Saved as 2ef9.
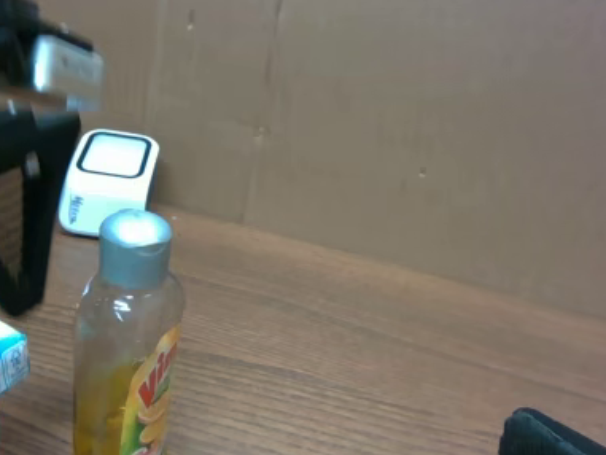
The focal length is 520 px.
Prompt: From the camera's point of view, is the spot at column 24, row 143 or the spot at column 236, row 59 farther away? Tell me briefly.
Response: The spot at column 236, row 59 is further away.

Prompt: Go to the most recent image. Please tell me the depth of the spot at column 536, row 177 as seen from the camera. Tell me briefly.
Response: 57.9 cm, roughly.

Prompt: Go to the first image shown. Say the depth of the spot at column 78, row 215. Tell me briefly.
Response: The depth is 52.1 cm.

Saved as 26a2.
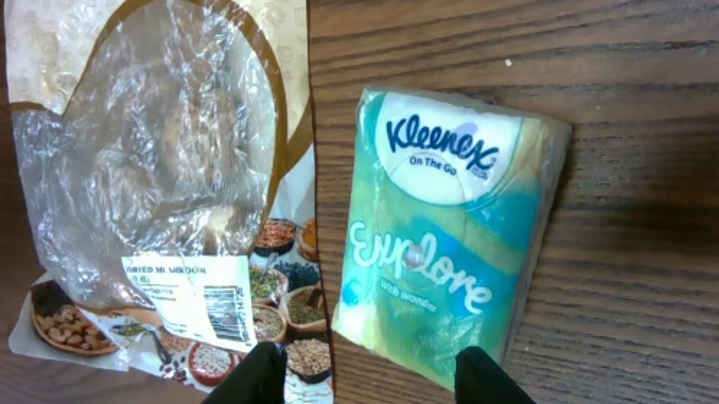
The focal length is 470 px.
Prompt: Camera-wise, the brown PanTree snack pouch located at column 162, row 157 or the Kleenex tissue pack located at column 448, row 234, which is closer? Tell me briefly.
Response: The Kleenex tissue pack is in front.

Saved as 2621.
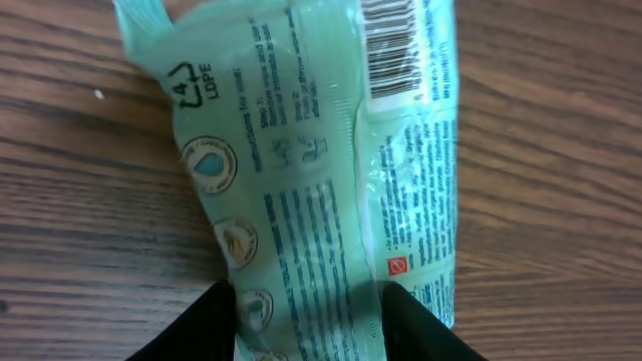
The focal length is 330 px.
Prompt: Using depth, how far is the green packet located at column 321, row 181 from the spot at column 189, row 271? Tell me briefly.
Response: That's roughly 5.5 cm.

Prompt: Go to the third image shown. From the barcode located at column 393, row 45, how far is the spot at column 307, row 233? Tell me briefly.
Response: roughly 5.2 cm

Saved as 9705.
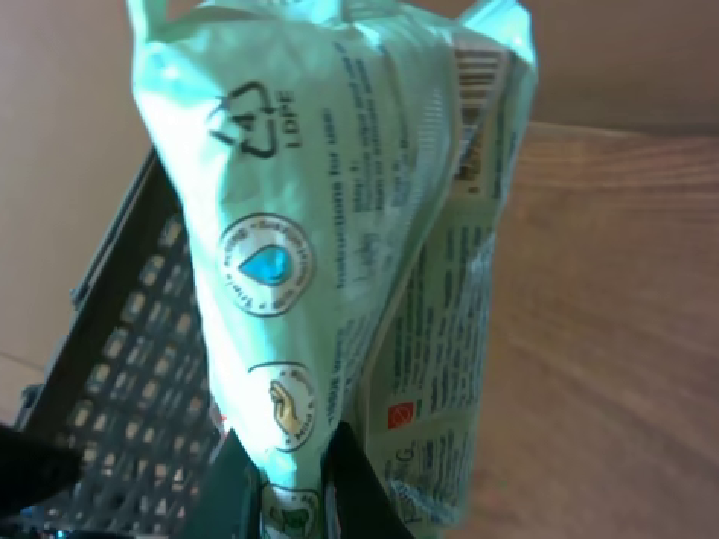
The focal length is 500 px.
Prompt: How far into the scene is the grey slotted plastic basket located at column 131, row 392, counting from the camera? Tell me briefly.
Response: The depth is 44.6 cm.

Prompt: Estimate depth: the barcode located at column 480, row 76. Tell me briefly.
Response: Roughly 8.6 cm.

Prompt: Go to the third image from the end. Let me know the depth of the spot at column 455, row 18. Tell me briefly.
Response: Estimated at 13.5 cm.

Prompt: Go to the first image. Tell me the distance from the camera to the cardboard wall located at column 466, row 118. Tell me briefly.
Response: About 57.0 cm.

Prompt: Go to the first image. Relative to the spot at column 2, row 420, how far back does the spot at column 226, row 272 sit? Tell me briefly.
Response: Approximately 23.3 cm.

